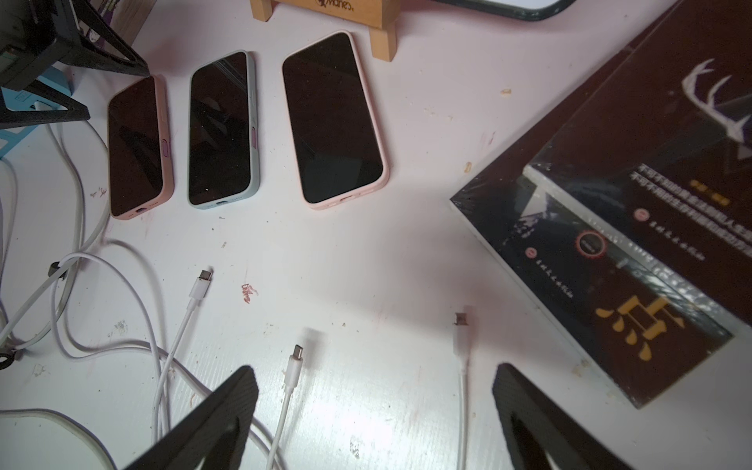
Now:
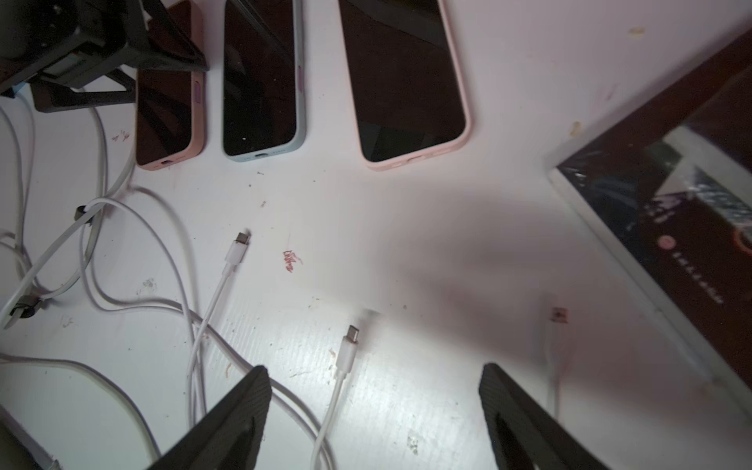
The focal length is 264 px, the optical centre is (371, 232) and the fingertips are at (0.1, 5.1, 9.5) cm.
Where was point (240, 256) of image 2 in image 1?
[204, 291]
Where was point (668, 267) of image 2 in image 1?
[533, 272]
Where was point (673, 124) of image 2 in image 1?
[528, 162]
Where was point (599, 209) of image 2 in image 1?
[482, 230]
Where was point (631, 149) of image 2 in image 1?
[501, 182]
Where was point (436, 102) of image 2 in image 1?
[360, 151]
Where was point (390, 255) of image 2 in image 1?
[330, 280]
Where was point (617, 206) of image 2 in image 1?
[495, 227]
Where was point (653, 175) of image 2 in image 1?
[518, 201]
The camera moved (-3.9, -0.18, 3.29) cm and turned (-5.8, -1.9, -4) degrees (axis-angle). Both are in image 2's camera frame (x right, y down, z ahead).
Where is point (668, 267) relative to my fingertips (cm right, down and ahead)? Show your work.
In image 1: (533, 272)
Lens distortion: small
Without the rotation = (533, 272) rotated by (5.8, 1.9, 4) degrees = (541, 257)
Disparity in x = 541 − 668 = -127 px
Pixels from centre = 541 − 371 = 170 px
Depth = (focal length × move right − pixels from centre × move ahead) / disparity = (264 × (-3.9) − 170 × 3.29) / (-127) = (-1029.6 − 559.3) / (-127) = -1588.9 / (-127) = 12.5 cm
Right of the camera = (x − centre x) × depth / focal length = (668 − 371) × 12.5 / 264 = 14.1 cm
Down from the camera = (y − centre y) × depth / focal length = (267 − 232) × 12.5 / 264 = 1.7 cm
Offset = (right, down, depth) − fingertips = (14.1, 1.7, 12.5) − (0.1, 5.1, 9.5) = (14.0, -3.4, 3.0) cm
Between the fingers? no
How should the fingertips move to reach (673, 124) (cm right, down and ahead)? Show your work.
In image 1: (528, 162)
Lens distortion: small
Without the rotation = (528, 162) rotated by (5.8, 1.9, 4) degrees = (551, 143)
Disparity in x = 551 − 673 = -122 px
Pixels from centre = 551 − 371 = 180 px
Depth = (focal length × move right − pixels from centre × move ahead) / disparity = (264 × (-3.9) − 180 × 3.29) / (-122) = (-1029.6 − 592.2) / (-122) = -1621.8 / (-122) = 13.3 cm
Right of the camera ≈ 15.3 cm
Down from the camera ≈ -5.0 cm
Offset = (right, down, depth) − fingertips = (15.3, -5.0, 13.3) − (0.1, 5.1, 9.5) = (15.2, -10.1, 3.8) cm
Between the fingers? no
